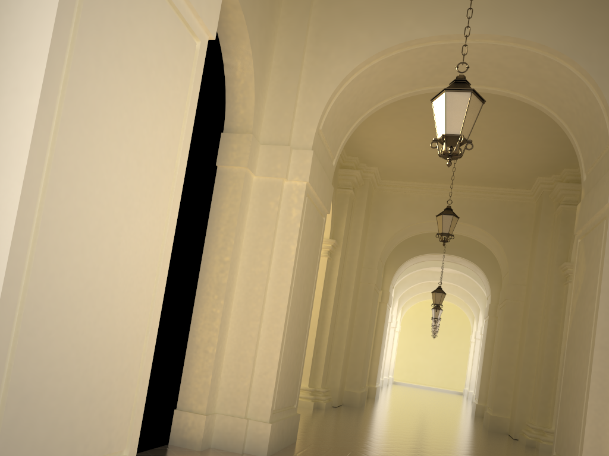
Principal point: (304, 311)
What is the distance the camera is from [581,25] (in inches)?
245

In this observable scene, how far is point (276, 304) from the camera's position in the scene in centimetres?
674

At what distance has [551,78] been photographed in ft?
22.3

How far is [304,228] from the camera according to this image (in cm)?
703

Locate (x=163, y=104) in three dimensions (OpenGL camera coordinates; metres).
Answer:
(-0.91, 1.34, -3.38)

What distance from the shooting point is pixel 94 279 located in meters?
2.93

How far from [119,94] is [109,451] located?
215cm

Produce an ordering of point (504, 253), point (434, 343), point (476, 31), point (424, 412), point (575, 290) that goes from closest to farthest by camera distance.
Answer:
point (476, 31), point (575, 290), point (504, 253), point (424, 412), point (434, 343)

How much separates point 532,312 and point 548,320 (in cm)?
77

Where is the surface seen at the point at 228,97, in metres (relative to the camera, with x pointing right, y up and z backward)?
(-0.98, 2.74, -6.68)

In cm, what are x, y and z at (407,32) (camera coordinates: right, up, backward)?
(132, 359, -672)

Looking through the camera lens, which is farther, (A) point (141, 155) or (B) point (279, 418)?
(B) point (279, 418)

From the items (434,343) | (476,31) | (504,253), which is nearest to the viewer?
(476,31)

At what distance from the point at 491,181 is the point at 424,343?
2753cm

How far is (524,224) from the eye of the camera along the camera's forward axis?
46.7 feet

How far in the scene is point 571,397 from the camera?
21.1ft

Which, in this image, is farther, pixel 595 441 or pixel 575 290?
pixel 575 290

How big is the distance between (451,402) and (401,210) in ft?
39.2

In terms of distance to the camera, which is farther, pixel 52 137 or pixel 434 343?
pixel 434 343

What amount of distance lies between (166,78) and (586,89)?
542cm

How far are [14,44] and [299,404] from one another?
1097 centimetres

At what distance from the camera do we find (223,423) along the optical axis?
21.6 ft

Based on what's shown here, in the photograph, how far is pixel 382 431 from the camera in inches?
417
